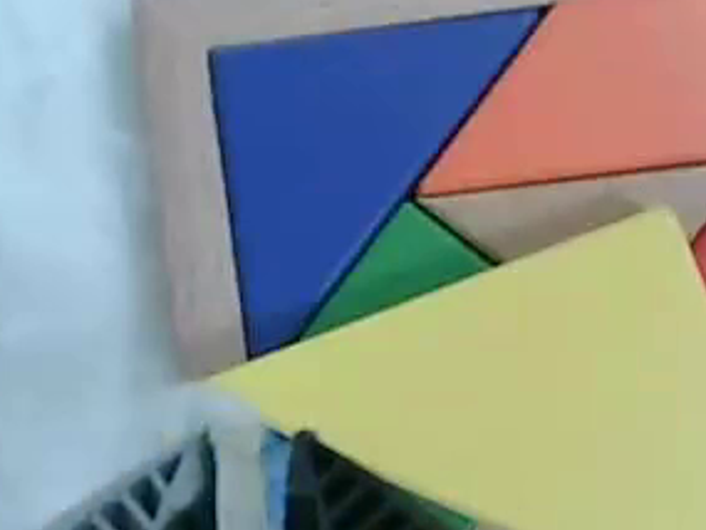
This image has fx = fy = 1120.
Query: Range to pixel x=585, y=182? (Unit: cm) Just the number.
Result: 14.9
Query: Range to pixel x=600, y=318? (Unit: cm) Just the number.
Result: 14.4
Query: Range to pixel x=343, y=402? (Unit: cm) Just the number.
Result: 14.1
